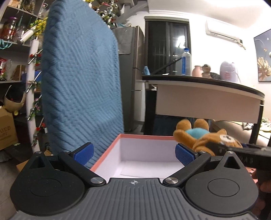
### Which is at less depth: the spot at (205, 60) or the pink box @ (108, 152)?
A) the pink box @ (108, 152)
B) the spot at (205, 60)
A) the pink box @ (108, 152)

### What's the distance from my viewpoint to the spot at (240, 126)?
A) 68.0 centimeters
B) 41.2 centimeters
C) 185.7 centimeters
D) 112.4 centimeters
D) 112.4 centimeters

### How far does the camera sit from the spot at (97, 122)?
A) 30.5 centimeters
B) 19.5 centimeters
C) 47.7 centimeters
A) 30.5 centimeters

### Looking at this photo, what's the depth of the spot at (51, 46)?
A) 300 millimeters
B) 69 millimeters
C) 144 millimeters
C) 144 millimeters

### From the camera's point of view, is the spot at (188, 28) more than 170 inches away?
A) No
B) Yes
A) No

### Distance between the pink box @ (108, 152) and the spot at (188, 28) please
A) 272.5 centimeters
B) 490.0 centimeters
A) 272.5 centimeters

